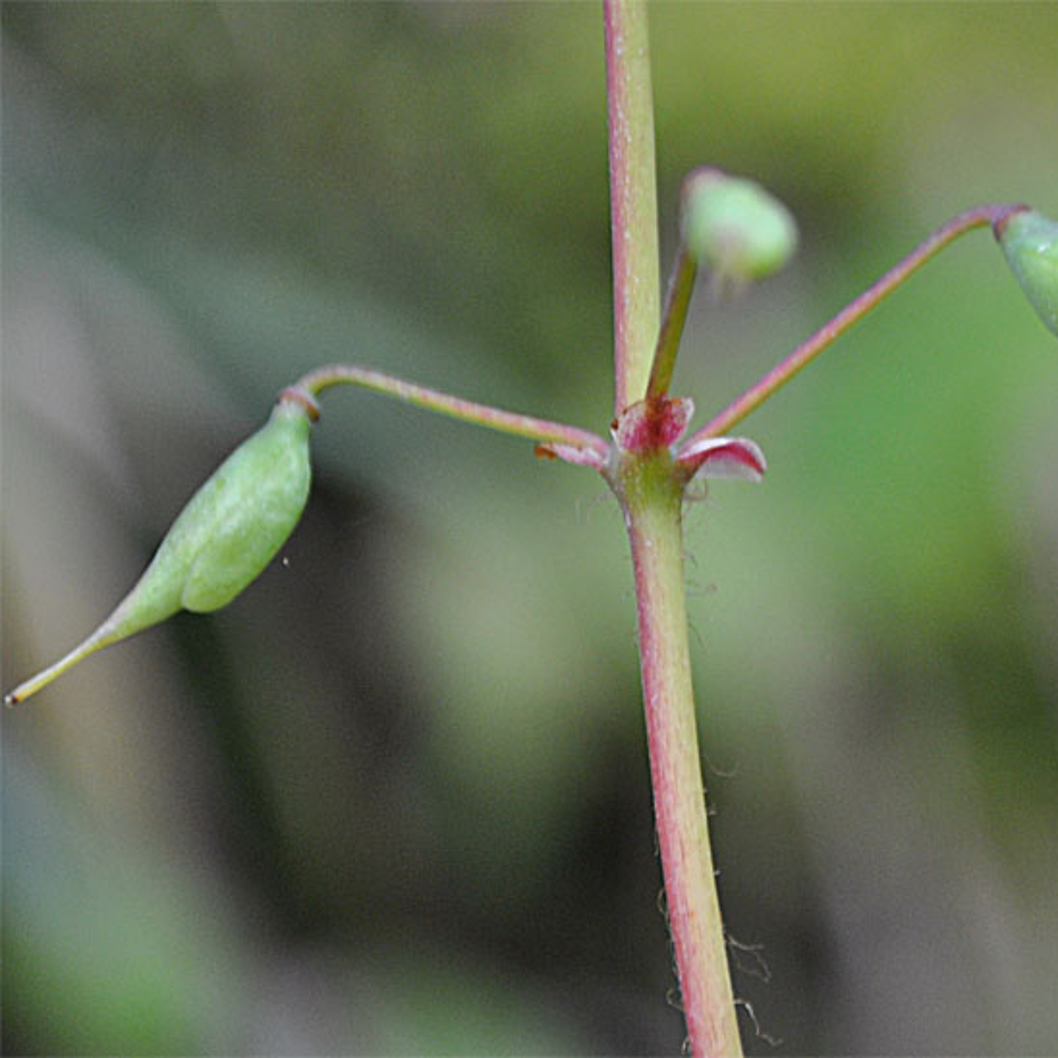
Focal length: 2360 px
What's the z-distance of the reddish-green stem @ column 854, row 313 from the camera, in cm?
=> The reddish-green stem @ column 854, row 313 lies at roughly 8.1 centimeters from the camera.
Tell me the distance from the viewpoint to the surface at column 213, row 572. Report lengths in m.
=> Measured from the camera, the surface at column 213, row 572 is 0.086 meters away.
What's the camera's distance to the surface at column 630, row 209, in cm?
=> Measured from the camera, the surface at column 630, row 209 is 8.2 centimeters away.
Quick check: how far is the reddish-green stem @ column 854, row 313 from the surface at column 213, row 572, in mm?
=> distance from the reddish-green stem @ column 854, row 313 to the surface at column 213, row 572 is roughly 25 millimeters
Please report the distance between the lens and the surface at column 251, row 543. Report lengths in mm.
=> From the viewpoint of this photo, the surface at column 251, row 543 is 86 millimeters away.
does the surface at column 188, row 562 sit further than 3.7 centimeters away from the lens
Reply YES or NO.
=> YES
